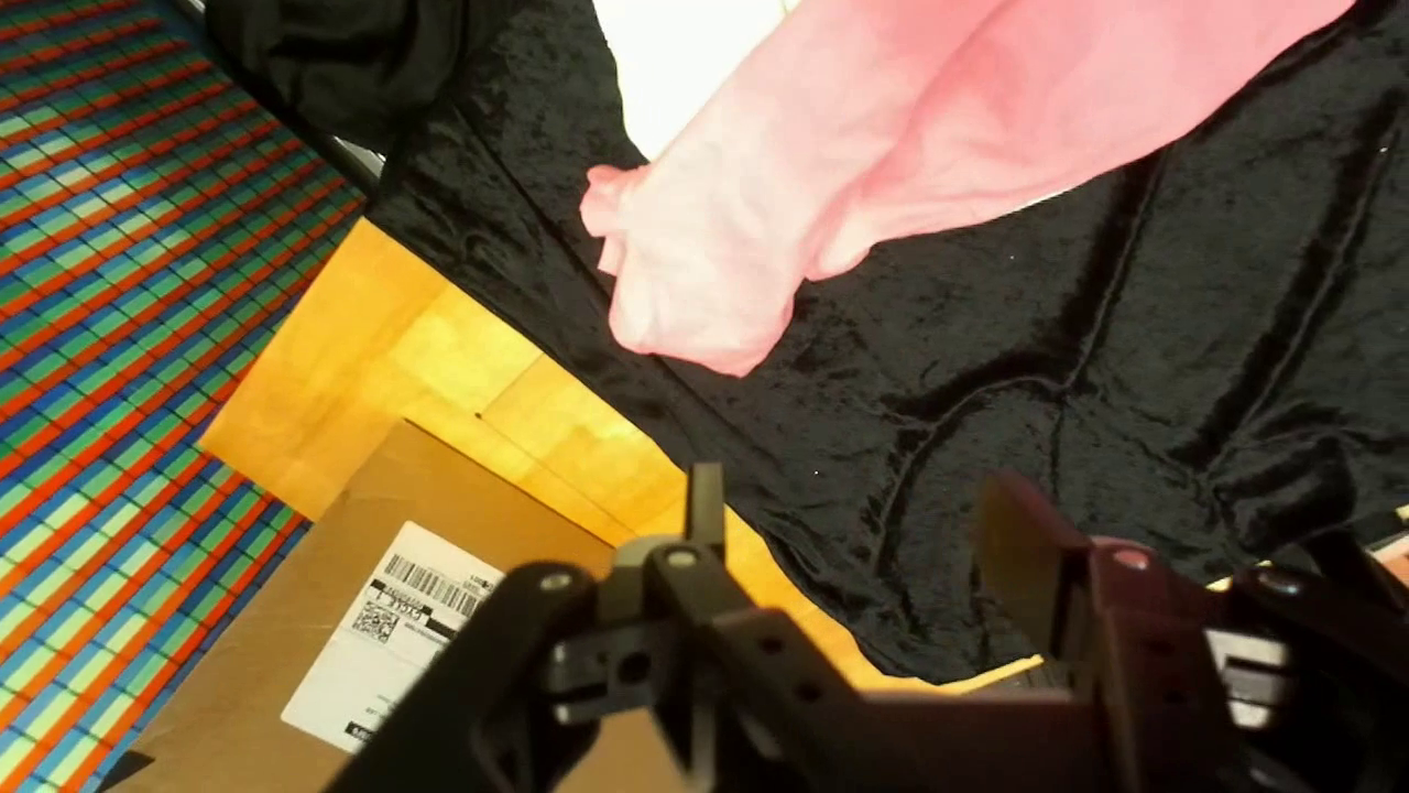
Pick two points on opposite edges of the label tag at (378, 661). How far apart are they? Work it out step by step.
Real span ≈ 15.6 cm
Endpoints: (325, 740), (456, 546)
Span in pixels = √((456 − 325)² + (740 − 546)²) = 234 px
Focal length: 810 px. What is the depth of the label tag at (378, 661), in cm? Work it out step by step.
Distance from the camera = focal length × real span / span in pixels = 810 × 15.6 / 234 = 54.0 cm
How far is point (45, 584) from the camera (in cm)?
81.3
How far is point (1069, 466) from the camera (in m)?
0.55
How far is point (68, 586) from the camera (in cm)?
82.5
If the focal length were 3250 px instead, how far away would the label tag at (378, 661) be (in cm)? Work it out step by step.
Distance from the camera = focal length × real span / span in pixels = 3250 × 15.6 / 234 = 216.7 cm
